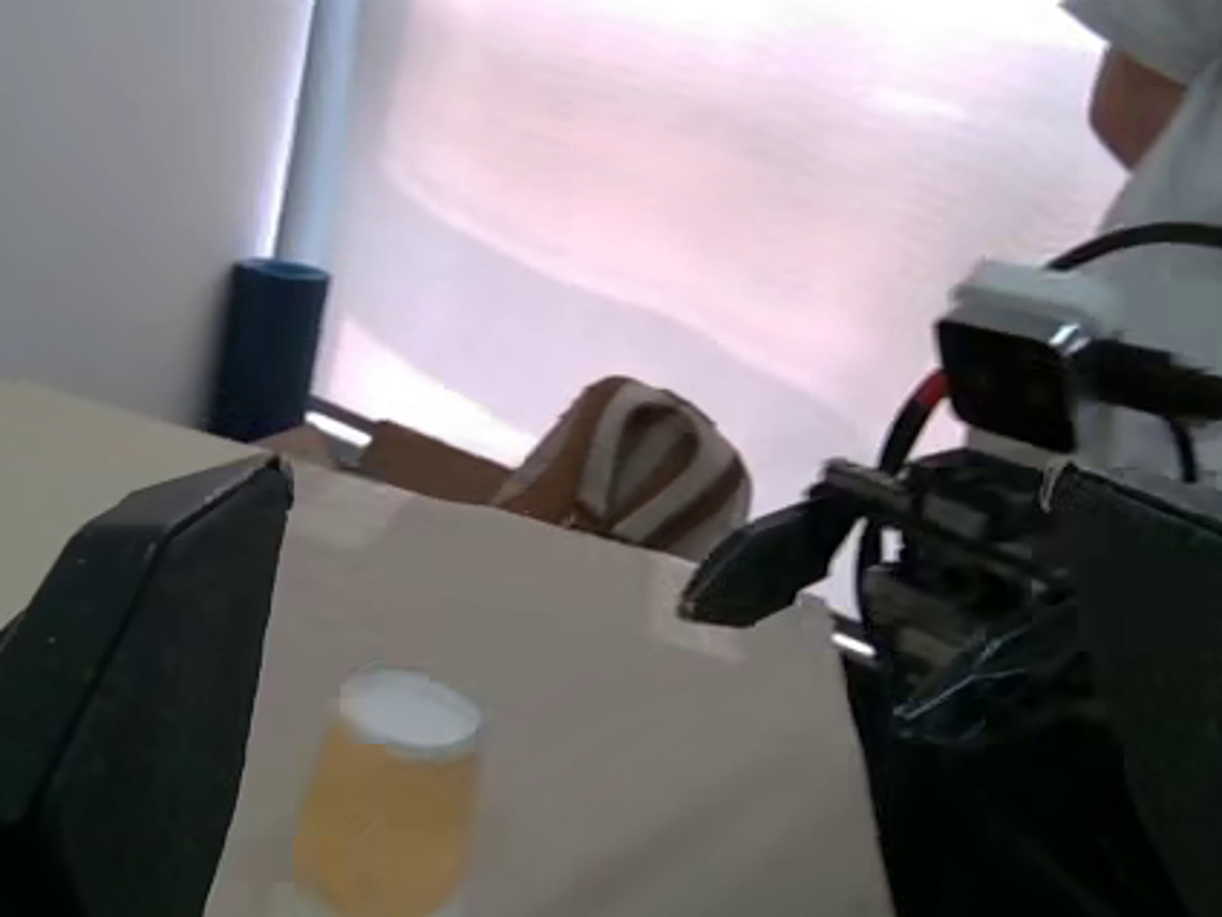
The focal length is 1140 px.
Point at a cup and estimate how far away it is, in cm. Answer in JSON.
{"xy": [381, 820], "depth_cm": 37.6}
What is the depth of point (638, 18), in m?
1.279
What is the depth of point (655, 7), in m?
1.268
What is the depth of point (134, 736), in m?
0.069
